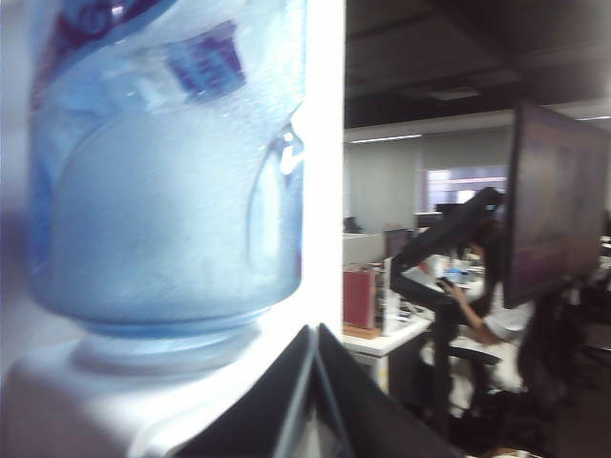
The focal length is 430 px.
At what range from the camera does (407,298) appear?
43.04 inches

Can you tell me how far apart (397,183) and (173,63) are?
15.415ft

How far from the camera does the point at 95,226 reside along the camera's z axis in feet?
1.16

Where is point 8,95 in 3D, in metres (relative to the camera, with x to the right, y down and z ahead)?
(-0.332, -0.146, 0.470)

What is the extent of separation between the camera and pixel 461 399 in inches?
77.74

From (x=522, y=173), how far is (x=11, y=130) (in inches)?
27.02

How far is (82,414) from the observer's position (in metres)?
0.36

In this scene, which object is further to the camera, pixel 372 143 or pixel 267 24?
pixel 372 143

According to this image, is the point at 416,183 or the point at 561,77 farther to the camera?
the point at 416,183

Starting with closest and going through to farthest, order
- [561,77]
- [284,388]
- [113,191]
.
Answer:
[284,388]
[113,191]
[561,77]

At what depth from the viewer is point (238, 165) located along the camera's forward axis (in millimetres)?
382

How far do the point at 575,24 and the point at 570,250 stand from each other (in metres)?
3.14

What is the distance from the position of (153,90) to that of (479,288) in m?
2.04

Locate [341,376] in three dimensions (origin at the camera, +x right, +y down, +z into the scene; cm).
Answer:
(0.5, 2.6, 7.6)

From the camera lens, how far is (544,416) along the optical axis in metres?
1.85

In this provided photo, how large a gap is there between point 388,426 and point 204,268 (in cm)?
32.3

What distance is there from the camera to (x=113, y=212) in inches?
13.85

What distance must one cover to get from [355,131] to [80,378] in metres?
4.92

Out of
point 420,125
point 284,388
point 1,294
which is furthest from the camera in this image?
point 420,125

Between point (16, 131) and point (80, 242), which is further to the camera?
point (16, 131)

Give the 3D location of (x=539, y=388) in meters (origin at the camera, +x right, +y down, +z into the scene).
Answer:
(0.964, 0.677, 1.859)

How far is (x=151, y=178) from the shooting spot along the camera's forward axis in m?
0.35

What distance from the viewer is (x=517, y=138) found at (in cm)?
66.7
